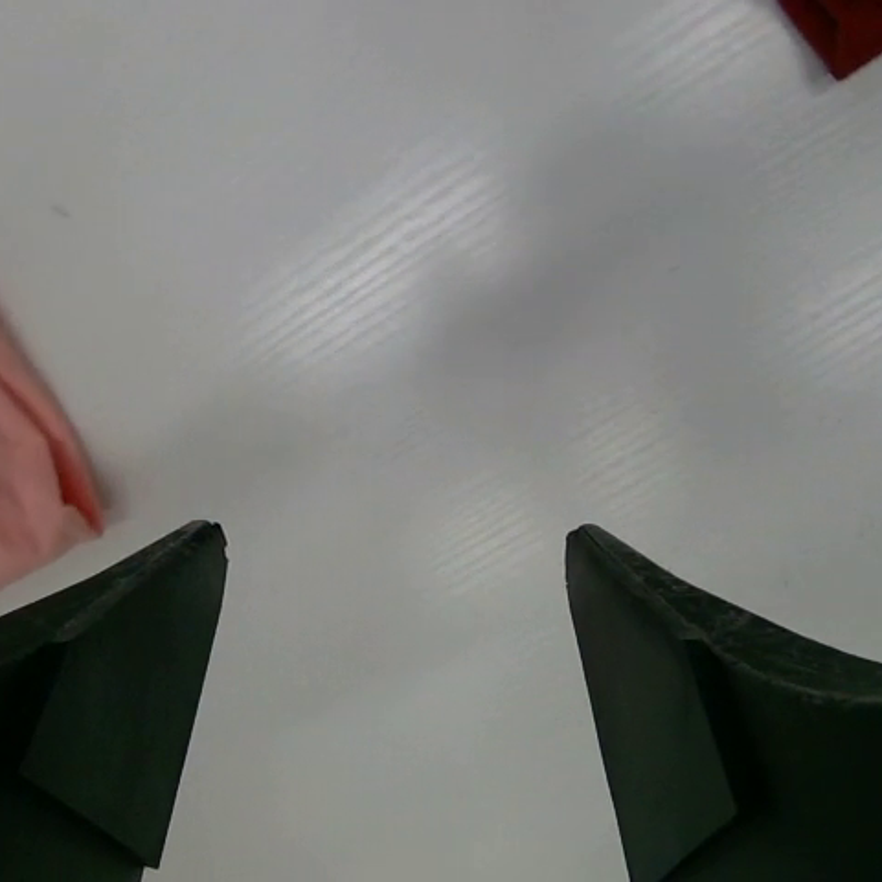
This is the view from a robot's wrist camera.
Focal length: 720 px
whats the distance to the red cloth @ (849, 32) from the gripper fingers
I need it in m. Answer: 0.189 meters.
